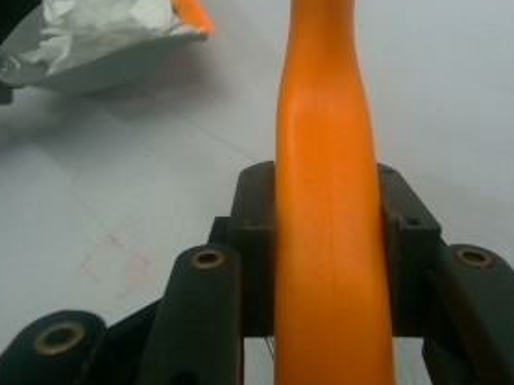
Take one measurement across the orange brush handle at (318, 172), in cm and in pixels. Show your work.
Actual size: about 2.2 cm
Opposite edges: (277, 174), (375, 171)
Size in the image = sqrt((375 - 277)^2 + (174 - 171)^2) = 98 px
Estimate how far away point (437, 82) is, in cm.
24.1
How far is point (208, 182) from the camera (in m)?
0.248
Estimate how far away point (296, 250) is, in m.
0.081
